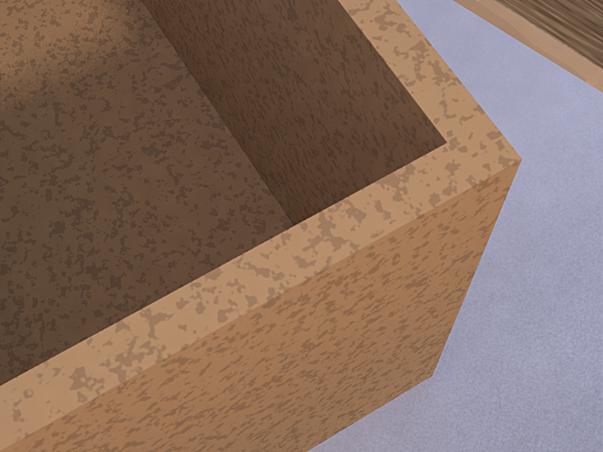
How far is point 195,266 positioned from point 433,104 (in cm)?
12.9

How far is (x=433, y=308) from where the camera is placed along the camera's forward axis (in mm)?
246

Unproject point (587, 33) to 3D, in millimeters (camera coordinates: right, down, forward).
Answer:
(329, -221, 1290)

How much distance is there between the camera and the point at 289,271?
0.18 m

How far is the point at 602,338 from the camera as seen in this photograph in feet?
1.01

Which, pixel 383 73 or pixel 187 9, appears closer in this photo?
pixel 383 73

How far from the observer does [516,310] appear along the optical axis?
0.31 meters

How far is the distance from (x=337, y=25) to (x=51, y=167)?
0.14 meters

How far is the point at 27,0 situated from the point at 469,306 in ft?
0.54

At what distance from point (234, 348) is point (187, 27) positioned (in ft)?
0.49

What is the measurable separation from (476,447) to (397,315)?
0.08 m

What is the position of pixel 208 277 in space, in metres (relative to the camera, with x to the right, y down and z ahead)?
(-0.015, 0.008, 0.184)

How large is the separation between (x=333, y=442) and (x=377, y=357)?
0.165 ft

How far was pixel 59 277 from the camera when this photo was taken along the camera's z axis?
0.31 metres

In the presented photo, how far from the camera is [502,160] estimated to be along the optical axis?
0.20 m

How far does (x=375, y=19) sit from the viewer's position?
8.17 inches

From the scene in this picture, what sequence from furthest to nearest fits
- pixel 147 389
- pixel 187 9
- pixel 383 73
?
pixel 187 9 > pixel 383 73 > pixel 147 389

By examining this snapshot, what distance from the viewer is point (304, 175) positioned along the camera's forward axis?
0.933 feet

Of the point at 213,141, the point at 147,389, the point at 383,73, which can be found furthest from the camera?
the point at 213,141

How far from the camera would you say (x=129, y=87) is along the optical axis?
1.107ft

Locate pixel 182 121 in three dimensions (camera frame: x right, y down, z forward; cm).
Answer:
(-3.5, -3.1, 33.3)

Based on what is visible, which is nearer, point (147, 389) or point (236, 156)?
point (147, 389)
